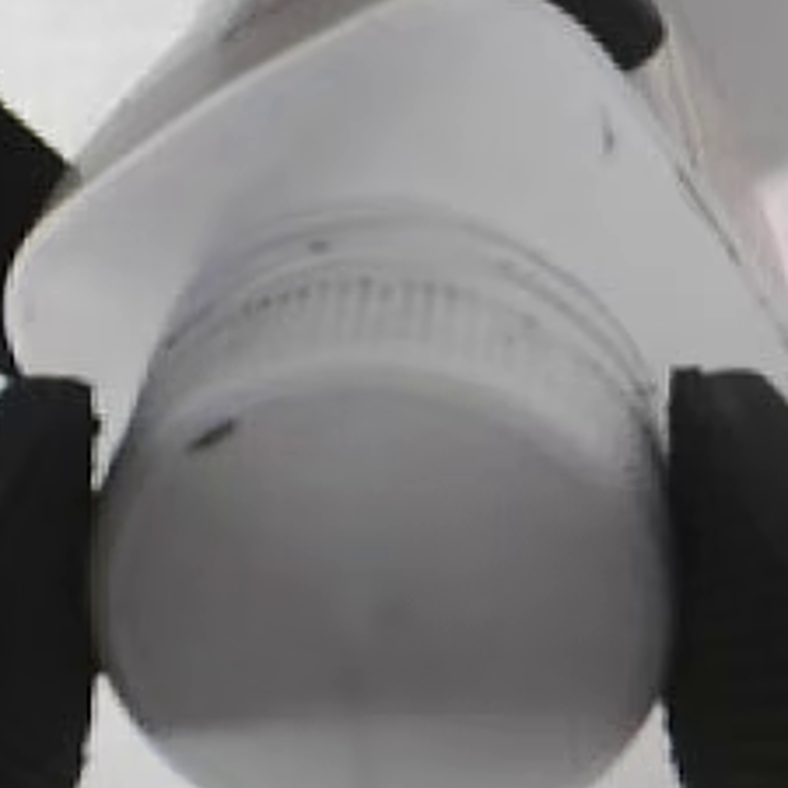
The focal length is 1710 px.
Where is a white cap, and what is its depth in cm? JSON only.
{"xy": [383, 544], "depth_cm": 11.0}
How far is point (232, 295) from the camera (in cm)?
12.3
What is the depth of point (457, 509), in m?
0.11
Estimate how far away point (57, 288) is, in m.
0.14
